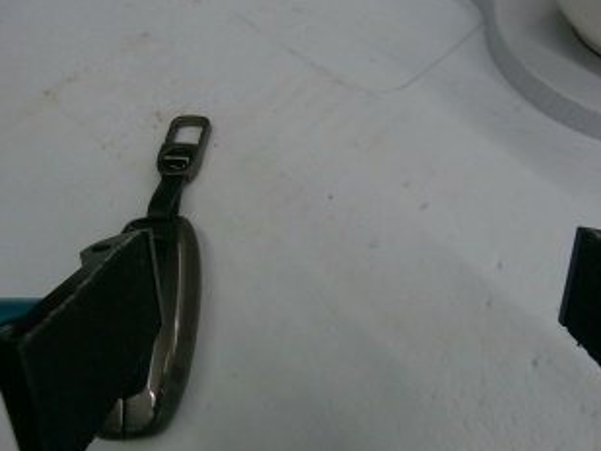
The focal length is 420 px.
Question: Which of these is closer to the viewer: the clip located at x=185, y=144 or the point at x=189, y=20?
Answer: The clip located at x=185, y=144.

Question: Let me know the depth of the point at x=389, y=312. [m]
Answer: 0.174 m.

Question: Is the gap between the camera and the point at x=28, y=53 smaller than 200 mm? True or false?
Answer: False.

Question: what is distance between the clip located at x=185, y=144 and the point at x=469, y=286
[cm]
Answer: 15.1 cm.

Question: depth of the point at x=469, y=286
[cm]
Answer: 17.8 cm.

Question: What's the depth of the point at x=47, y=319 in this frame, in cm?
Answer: 6.1 cm.

